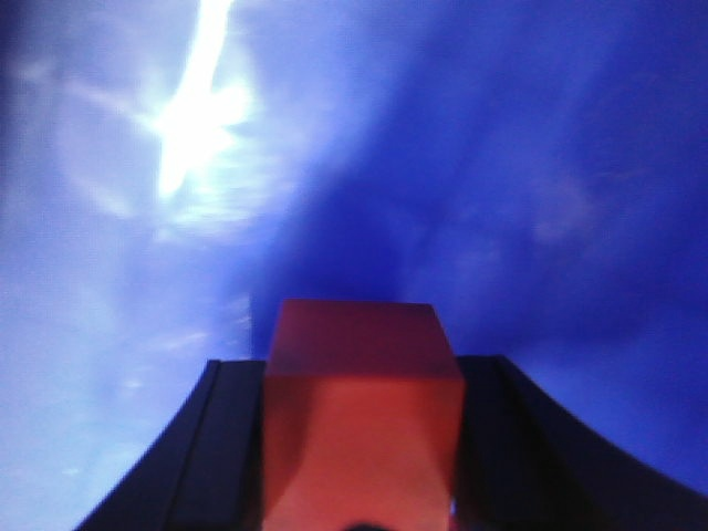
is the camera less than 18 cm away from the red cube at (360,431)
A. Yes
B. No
A. Yes
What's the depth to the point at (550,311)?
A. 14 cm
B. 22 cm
A. 14 cm
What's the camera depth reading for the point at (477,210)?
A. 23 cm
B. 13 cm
B. 13 cm
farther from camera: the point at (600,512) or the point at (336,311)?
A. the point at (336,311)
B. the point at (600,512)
A. the point at (336,311)
